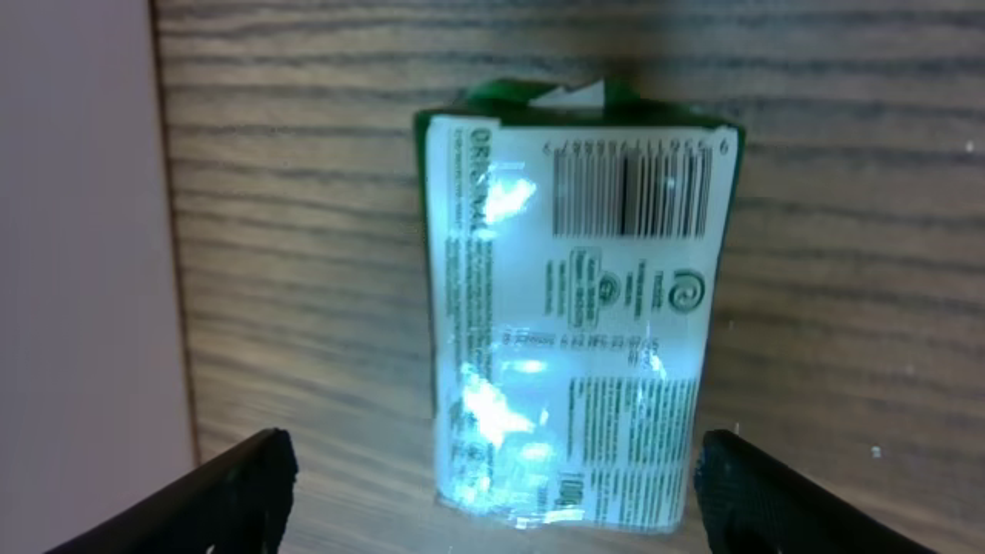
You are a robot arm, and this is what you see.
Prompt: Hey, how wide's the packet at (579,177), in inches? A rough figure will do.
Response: 2 inches.

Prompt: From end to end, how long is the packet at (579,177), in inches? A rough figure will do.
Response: 4 inches.

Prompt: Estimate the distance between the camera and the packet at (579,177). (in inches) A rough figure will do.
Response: 3 inches.

